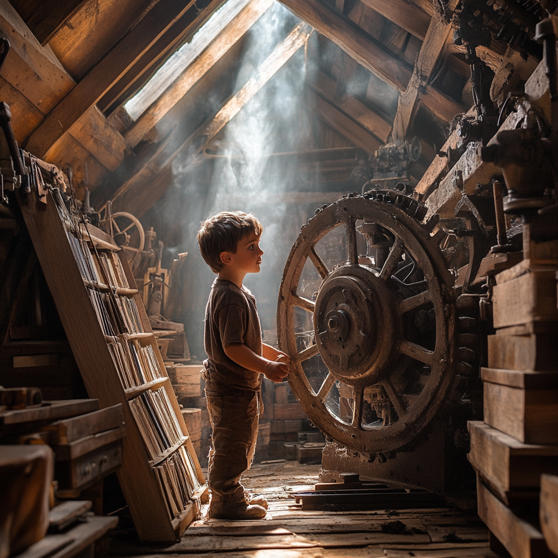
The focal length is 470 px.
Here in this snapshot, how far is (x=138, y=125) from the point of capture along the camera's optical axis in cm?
515

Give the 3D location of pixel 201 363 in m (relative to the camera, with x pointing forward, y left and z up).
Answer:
(5.91, 0.98, -1.08)

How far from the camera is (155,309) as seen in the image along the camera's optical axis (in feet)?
20.2

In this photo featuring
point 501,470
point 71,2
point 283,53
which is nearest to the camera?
point 501,470

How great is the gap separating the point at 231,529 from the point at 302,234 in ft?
6.51

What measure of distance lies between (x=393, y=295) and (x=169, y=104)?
377 centimetres

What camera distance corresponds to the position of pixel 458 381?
2.40 metres

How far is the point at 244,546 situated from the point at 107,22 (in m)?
3.67

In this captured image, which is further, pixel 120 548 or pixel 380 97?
pixel 380 97

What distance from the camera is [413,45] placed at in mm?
4223

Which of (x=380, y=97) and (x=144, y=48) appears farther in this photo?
(x=380, y=97)

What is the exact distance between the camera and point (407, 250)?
9.23 ft

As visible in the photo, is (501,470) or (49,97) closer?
(501,470)

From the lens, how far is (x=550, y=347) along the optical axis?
4.60 feet

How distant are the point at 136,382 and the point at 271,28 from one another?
550cm

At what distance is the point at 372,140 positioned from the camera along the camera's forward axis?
22.0 ft

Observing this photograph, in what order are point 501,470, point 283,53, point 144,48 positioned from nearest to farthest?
point 501,470 → point 144,48 → point 283,53

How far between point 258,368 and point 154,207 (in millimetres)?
5095

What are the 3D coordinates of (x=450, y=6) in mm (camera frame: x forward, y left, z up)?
(2932, -1083, 1714)

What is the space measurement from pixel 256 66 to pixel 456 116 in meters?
3.55

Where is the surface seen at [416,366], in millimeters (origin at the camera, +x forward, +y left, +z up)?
(2943, -867, -553)

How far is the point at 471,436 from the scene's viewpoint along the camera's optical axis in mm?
1860

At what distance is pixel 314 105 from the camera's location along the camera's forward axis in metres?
7.30
